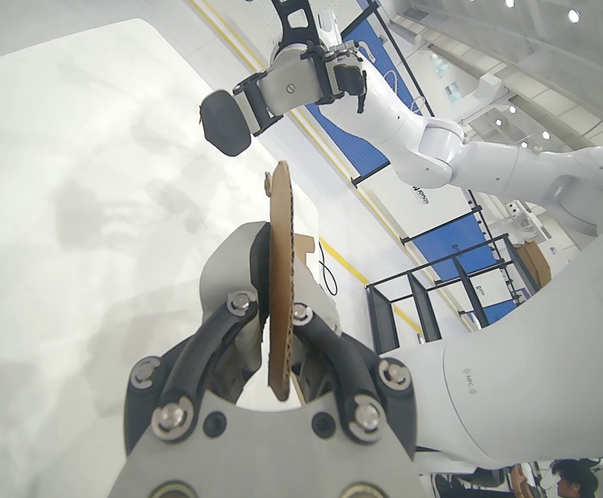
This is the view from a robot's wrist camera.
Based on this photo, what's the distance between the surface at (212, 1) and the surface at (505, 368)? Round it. It comes to 325cm.
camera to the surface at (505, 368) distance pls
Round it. 39cm or so.
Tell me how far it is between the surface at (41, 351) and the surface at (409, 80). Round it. I'd say 327cm.
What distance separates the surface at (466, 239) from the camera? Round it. Close to 368cm.
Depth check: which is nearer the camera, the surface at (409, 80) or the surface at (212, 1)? It looks like the surface at (212, 1) is nearer.
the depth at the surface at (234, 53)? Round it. Roughly 237cm.
